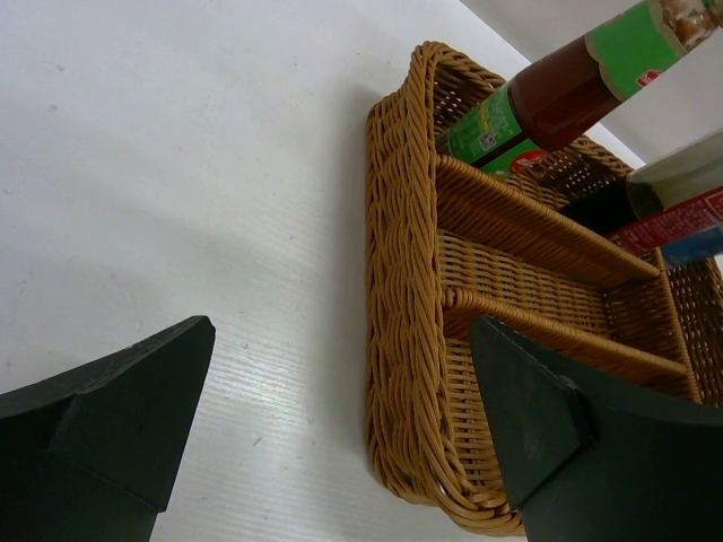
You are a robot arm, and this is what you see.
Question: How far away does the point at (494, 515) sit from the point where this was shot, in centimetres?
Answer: 18.6cm

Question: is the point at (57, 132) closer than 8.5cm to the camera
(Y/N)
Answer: N

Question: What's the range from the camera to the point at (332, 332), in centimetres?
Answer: 24.9cm

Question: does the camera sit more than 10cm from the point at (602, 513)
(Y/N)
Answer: N

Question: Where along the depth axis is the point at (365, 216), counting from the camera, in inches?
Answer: 11.4in

